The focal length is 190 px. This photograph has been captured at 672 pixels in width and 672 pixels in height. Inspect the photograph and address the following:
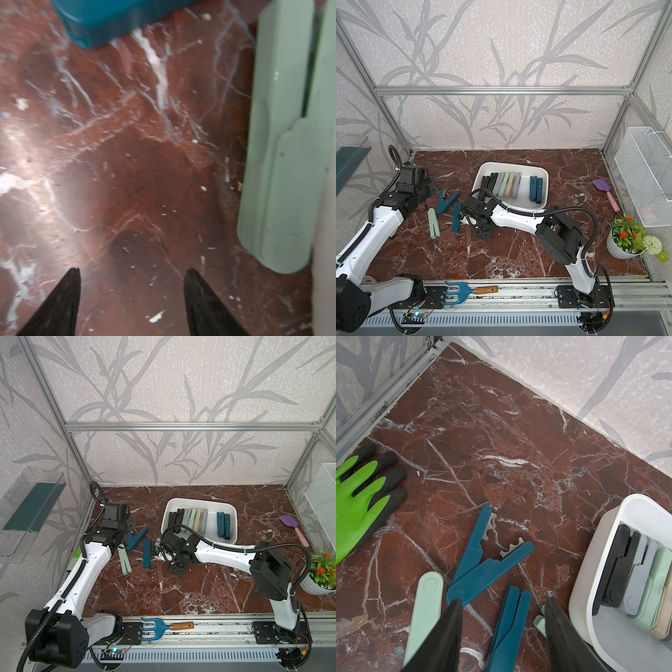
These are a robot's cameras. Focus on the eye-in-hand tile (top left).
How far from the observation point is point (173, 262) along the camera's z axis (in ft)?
0.453

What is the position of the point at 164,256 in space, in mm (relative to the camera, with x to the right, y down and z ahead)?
(-3, 58, 136)

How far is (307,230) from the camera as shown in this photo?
0.130m

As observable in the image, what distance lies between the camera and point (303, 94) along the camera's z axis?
117mm

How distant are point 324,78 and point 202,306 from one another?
0.122m

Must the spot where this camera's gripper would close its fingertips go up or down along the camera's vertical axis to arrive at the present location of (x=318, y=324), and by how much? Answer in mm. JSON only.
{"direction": "down", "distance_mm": 58}

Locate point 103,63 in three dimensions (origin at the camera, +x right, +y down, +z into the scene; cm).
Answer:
(-3.8, -5.8, 10.7)

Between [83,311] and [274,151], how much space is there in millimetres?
158

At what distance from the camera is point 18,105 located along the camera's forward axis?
0.316ft

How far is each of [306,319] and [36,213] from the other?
0.728ft

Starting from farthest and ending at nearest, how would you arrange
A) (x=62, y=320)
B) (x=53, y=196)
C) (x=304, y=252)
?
(x=304, y=252) → (x=53, y=196) → (x=62, y=320)

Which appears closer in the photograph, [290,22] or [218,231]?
[290,22]

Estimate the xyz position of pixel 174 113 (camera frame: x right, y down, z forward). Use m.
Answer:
(0.003, -0.032, 0.123)

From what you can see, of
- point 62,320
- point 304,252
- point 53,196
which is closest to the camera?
point 62,320

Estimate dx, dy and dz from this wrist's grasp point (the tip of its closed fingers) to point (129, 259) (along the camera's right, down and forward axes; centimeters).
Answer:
(-0.9, 0.8, 3.6)

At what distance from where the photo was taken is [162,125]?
122 millimetres

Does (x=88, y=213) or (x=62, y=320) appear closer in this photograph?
(x=62, y=320)

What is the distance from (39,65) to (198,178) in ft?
0.386

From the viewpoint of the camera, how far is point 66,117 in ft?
0.344

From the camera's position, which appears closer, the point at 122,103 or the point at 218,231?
the point at 122,103

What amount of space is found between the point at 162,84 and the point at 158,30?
2.9 cm

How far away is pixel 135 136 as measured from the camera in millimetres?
118

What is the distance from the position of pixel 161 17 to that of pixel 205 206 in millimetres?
114

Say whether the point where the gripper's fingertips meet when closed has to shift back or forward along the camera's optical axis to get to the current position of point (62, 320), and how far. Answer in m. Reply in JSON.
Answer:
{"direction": "back", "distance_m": 0.027}

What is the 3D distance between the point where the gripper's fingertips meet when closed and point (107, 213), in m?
0.042

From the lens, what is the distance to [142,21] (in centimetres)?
10.3

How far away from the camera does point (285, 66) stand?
4.43 inches
